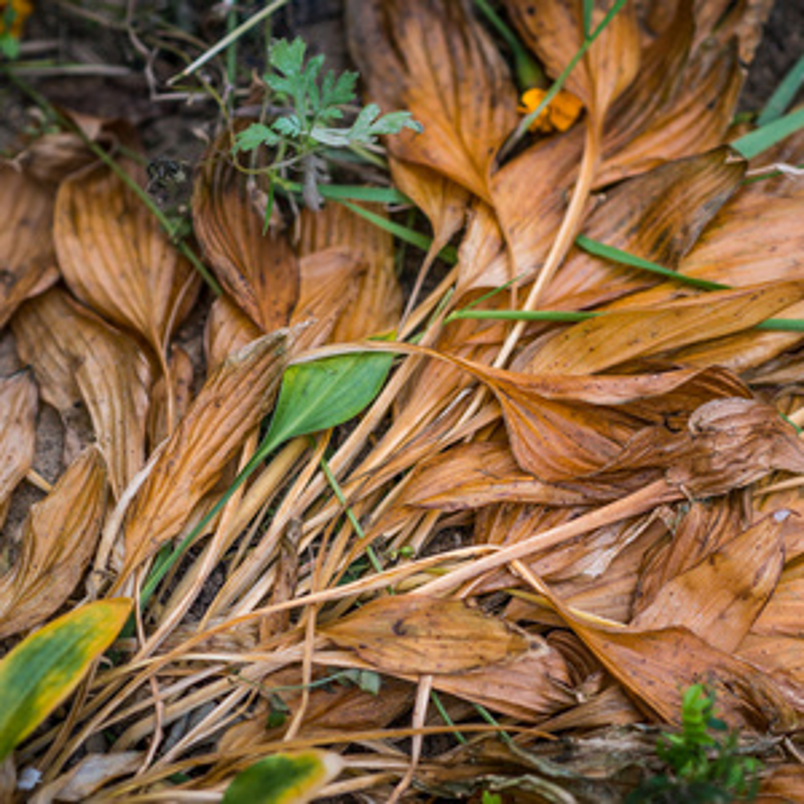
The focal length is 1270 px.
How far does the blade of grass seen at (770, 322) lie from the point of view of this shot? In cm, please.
About 50.5cm.
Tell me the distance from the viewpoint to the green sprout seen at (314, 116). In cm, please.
About 47.7cm.
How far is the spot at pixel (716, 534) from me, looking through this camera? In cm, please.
About 48.2cm.
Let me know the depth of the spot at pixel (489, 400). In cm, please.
About 50.1cm.
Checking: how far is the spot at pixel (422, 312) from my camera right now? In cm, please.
About 51.2cm.
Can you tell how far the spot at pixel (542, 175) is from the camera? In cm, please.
About 53.0cm.
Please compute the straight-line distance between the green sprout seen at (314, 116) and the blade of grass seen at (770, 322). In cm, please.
About 19.3cm.
